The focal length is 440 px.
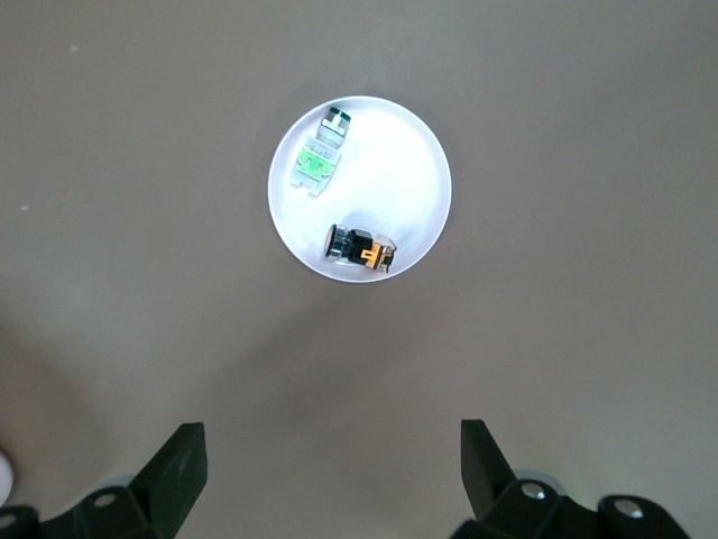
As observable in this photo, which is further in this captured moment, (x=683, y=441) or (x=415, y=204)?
(x=683, y=441)

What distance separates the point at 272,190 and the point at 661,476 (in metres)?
0.587

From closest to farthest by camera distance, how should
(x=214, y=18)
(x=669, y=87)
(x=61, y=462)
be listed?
(x=214, y=18) → (x=669, y=87) → (x=61, y=462)

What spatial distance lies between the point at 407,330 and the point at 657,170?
318 mm

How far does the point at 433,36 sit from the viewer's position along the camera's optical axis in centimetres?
42.2

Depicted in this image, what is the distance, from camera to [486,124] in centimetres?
44.2

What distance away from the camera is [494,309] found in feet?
1.595

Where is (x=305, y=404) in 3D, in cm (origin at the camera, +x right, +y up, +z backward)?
(-6.5, -15.5, -50.4)

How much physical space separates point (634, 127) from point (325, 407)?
452mm

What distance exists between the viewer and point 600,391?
512mm

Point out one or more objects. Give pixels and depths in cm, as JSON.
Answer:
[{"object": "small white plate", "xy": [399, 168], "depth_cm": 44.5}, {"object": "orange switch", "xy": [360, 247], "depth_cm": 43.1}]

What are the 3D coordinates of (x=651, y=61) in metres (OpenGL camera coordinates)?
(0.292, 0.212, -0.434)

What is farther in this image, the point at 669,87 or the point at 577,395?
the point at 577,395

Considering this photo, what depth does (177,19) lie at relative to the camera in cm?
41.2

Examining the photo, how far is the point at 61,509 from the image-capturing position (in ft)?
1.715

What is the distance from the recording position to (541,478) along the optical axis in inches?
21.08

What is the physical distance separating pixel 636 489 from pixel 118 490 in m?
0.636

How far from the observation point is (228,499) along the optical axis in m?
0.528
